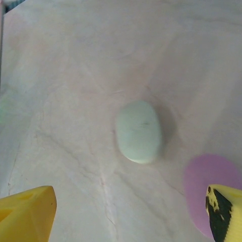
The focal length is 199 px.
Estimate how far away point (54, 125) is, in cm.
25.3
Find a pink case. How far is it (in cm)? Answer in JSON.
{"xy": [207, 172], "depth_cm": 14.4}
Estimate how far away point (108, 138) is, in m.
0.22
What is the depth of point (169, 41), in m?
0.23
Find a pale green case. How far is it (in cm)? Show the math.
Position in the image: (139, 132)
Edges: (134, 101), (142, 163)
Size in pixels = √((142 − 134)² + (163 − 101)²) = 63 px
Real size ≈ 5.8 cm
Depth = focal length × real size / size in pixels = 199 × 5.8 / 63 = 18.3 cm
